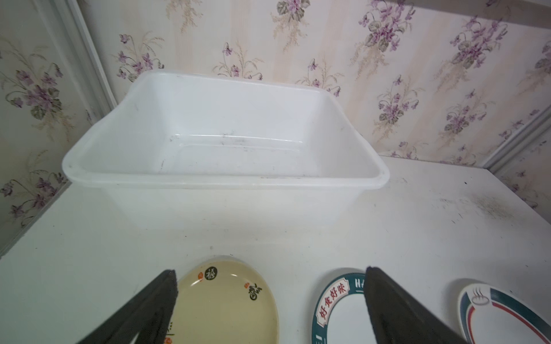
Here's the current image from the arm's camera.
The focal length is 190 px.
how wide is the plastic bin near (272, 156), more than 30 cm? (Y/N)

Y

